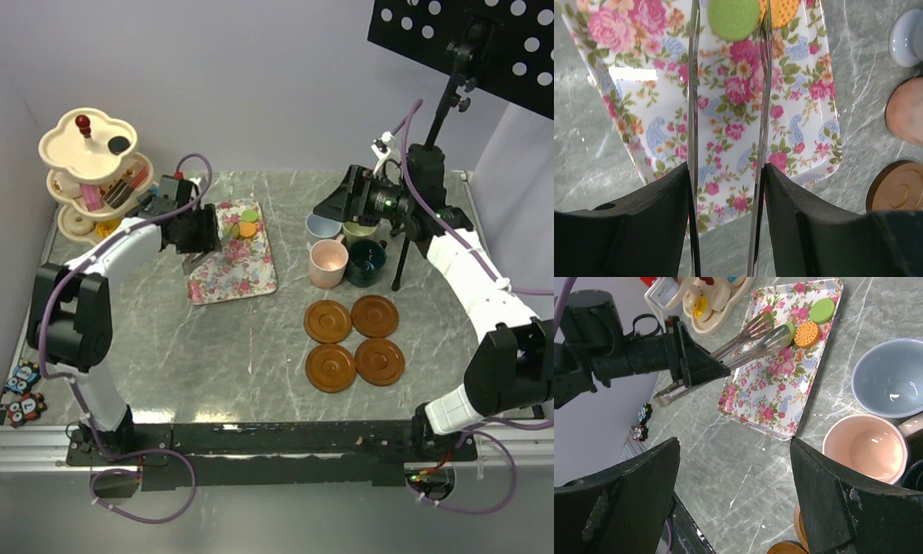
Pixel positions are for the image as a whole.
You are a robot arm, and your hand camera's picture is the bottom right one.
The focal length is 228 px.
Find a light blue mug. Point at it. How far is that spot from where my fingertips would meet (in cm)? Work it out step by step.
Where the fingertips would meet: at (734, 442), depth ≈ 14.9 cm
Light blue mug: at (891, 381), depth ≈ 28.6 cm
Ahead = object depth - fingertip depth = 28.6 - 14.9 = 13.7 cm
Right of the fingertips ≈ 19.5 cm
Down from the fingertips ≈ -6.1 cm
Distance = sqrt(ahead^2 + right^2 + down^2) = sqrt(13.7^2 + 19.5^2 + (-6.1)^2) = 24.6 cm
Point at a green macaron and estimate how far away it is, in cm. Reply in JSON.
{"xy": [822, 309], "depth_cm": 39.9}
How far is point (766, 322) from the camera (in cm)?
44.9
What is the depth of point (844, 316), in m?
0.382
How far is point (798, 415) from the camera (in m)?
0.406
